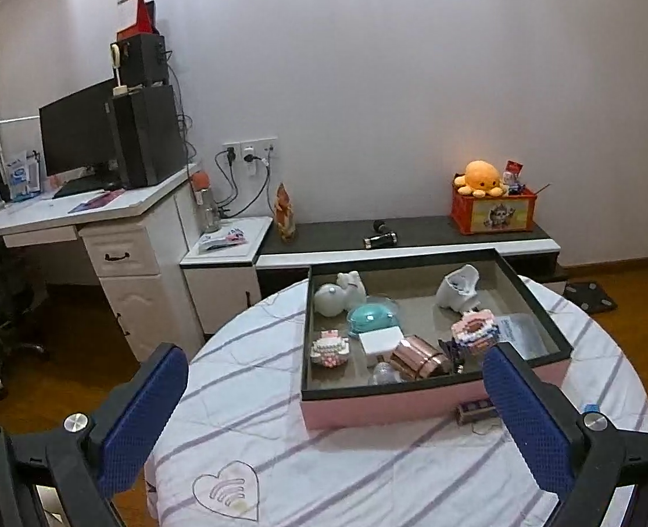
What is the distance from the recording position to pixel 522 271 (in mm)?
1246

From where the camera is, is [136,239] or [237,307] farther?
[237,307]

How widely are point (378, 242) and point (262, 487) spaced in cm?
109.9

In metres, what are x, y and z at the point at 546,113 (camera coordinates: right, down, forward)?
(0.998, -0.661, 1.278)

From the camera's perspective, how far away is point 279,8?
1.158 metres

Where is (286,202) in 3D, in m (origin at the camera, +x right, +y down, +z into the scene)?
(-0.147, -0.241, 1.396)

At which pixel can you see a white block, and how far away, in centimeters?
(380, 341), 40.3 centimeters

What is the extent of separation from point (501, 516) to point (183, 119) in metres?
1.639

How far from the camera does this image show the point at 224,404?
1.198 feet

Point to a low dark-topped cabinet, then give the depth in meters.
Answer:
(416, 241), 1.338 meters

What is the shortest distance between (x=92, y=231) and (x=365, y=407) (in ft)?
3.821

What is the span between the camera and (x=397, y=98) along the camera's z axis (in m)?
1.318

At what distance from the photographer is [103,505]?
0.144ft

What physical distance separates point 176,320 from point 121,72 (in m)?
0.962

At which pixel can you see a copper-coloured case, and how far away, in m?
(419,357), 0.343 m

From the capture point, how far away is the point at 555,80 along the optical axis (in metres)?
1.197

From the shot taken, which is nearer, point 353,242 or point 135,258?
point 135,258

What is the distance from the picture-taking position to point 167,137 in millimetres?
1265

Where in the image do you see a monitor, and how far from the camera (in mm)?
[77, 136], 1278 mm

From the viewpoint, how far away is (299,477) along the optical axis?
0.283 metres

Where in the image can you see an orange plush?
(480, 178)

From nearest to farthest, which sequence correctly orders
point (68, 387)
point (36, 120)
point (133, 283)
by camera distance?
1. point (133, 283)
2. point (68, 387)
3. point (36, 120)

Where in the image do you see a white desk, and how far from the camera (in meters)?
(68, 214), 1.068 meters
